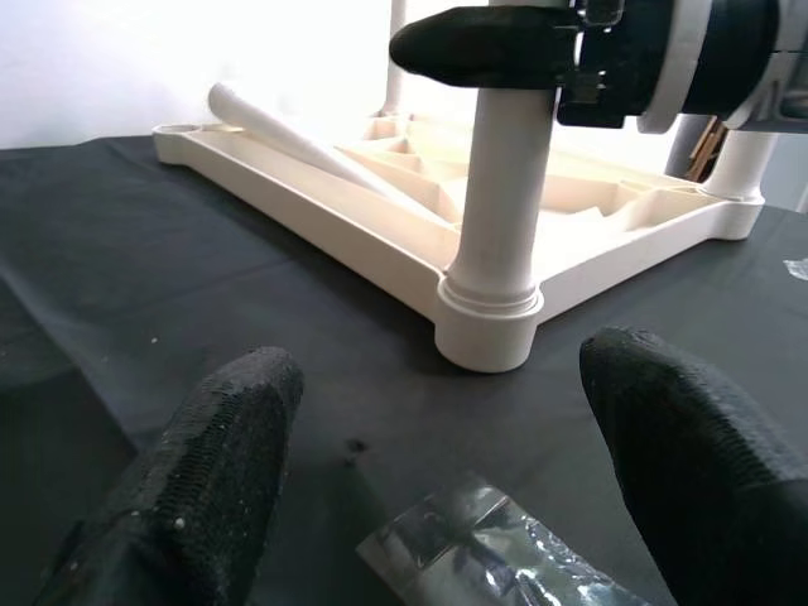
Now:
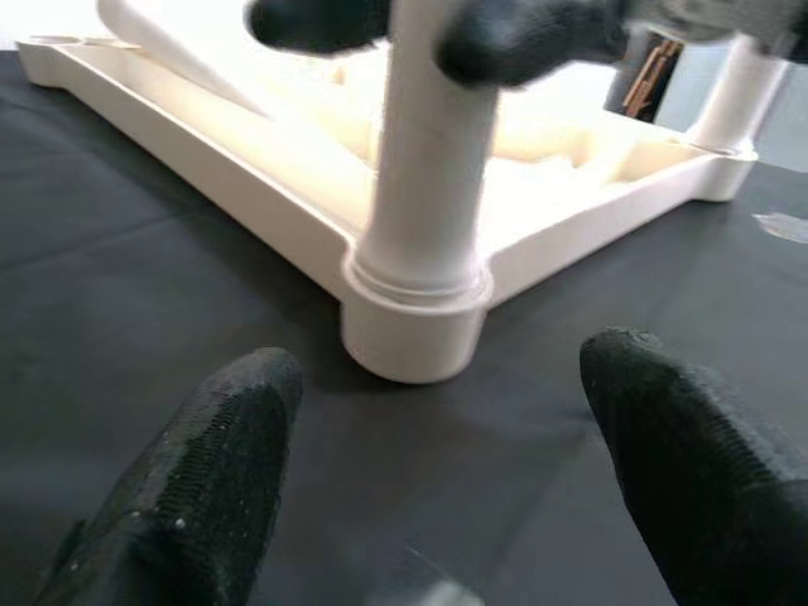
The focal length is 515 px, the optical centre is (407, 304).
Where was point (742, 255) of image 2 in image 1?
[755, 284]
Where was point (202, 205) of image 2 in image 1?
[309, 251]
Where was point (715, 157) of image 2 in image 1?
[726, 203]
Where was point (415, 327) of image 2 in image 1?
[489, 328]
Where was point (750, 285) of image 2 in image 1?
[760, 307]
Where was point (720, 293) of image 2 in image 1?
[733, 313]
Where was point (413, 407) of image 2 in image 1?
[488, 388]
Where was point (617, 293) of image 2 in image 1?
[644, 313]
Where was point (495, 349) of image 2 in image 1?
[547, 351]
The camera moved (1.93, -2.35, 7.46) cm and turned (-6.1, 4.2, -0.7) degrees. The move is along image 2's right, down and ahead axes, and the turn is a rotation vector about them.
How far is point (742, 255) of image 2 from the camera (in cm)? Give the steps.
In image 1: (755, 284)
Lens distortion: small
With the camera's turn undone = (755, 284) rotated by (6.1, -4.2, 0.7) degrees = (706, 235)
Shift in x = 706 - 742 = -36 px
Pixels from centre = 706 - 407 = 299 px
Depth = (focal length * move right - pixels from centre * move ahead) / shift = (515 * 1.93 - 299 * 7.46) / (-36) = (993.95 - 2230.54) / (-36) = -1236.59 / (-36) = 34.3 cm
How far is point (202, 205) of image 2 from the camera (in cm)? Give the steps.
In image 1: (309, 251)
Lens distortion: small
With the camera's turn undone = (309, 251) rotated by (6.1, -4.2, 0.7) degrees = (268, 192)
Shift in x = 268 - 202 = 66 px
Pixels from centre = 268 - 407 = -139 px
Depth = (focal length * move right - pixels from centre * move ahead) / shift = (515 * 1.93 - (-139) * 7.46) / 66 = (993.95 - (-1036.94)) / 66 = 2030.89 / 66 = 30.8 cm
